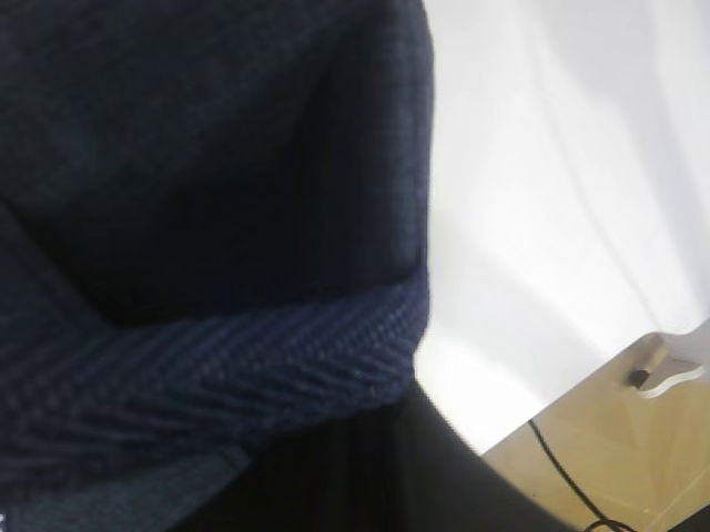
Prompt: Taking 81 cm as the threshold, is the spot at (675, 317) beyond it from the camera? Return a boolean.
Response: False

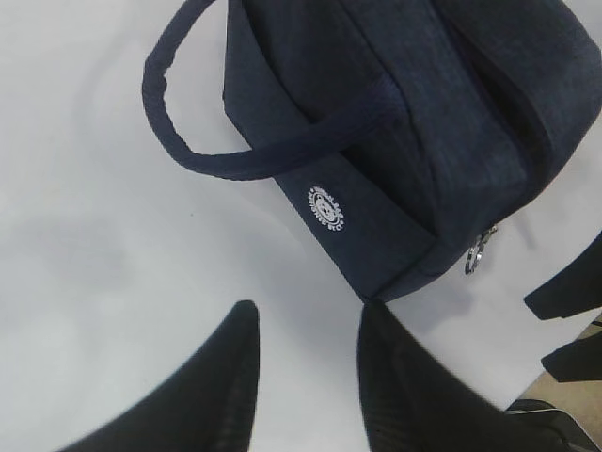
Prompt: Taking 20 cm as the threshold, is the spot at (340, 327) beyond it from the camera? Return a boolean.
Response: True

